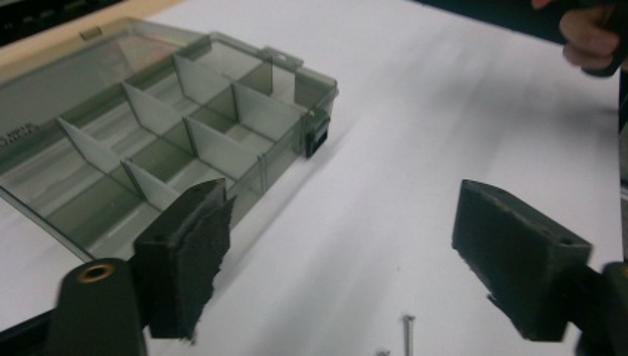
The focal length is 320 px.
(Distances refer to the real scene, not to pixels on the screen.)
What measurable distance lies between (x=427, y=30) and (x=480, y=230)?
1.299ft

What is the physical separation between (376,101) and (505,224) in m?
0.25

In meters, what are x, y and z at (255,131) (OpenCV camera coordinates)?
(-0.047, -0.038, 0.265)

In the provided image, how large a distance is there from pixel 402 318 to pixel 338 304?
3.7cm

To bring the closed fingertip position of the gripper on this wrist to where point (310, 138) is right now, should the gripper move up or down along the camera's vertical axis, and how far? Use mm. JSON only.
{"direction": "up", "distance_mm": 35}

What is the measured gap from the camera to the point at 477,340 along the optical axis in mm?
180

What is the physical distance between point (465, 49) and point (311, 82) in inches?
9.39

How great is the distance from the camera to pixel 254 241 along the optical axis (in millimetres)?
206

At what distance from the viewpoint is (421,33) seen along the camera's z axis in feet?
1.32

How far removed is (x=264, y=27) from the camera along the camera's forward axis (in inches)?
14.98

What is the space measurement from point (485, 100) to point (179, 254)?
0.34 meters

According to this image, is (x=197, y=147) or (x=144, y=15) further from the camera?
(x=144, y=15)

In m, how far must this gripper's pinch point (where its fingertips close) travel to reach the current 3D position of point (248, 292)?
0.11

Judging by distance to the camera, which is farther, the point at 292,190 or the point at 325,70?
the point at 325,70

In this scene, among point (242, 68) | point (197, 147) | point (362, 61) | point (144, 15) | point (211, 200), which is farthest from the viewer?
point (144, 15)

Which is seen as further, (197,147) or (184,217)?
(197,147)

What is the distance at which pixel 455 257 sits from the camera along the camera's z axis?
0.21 meters

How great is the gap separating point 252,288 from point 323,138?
12.3 cm

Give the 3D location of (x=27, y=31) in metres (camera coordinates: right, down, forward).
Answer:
(-1.411, -0.719, 1.579)

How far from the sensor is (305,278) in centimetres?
19.4

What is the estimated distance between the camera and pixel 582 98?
1.123 feet

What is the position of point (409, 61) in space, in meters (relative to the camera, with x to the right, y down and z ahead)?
(0.109, -0.130, 0.359)

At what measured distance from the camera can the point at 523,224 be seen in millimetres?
72

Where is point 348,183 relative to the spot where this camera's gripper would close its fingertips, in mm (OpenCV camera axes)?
(17, -2, 130)

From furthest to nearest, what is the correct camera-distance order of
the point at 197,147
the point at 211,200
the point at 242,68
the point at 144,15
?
the point at 144,15
the point at 242,68
the point at 197,147
the point at 211,200

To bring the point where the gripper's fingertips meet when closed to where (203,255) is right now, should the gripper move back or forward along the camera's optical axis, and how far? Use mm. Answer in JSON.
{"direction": "back", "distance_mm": 33}

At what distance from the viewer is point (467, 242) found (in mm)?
92
